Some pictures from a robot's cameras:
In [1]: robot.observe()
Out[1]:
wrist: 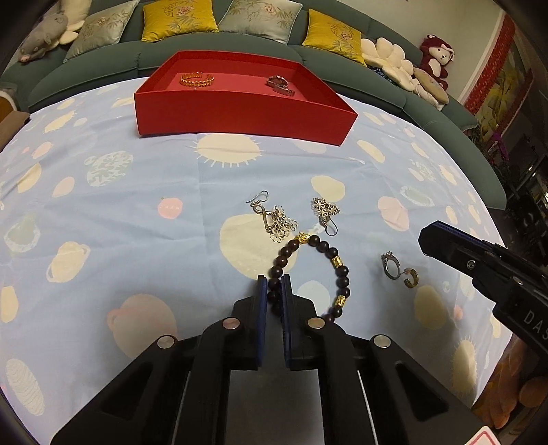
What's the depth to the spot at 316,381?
The camera is 9.9 centimeters from the spot at 316,381.
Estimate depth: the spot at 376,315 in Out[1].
About 13.2 centimeters.
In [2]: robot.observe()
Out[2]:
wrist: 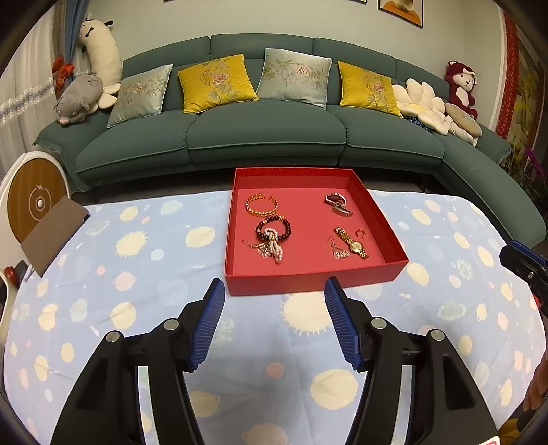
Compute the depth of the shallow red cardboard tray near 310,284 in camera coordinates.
Approximately 25.3 centimeters.
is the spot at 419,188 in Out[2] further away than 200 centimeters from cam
Nope
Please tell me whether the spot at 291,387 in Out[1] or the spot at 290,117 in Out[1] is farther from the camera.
the spot at 290,117 in Out[1]
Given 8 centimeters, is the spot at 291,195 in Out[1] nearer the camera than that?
Nope
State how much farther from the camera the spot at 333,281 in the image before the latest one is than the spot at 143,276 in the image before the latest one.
It's 3.0 centimeters farther away.
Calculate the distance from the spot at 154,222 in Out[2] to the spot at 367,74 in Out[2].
roughly 147.1 centimeters
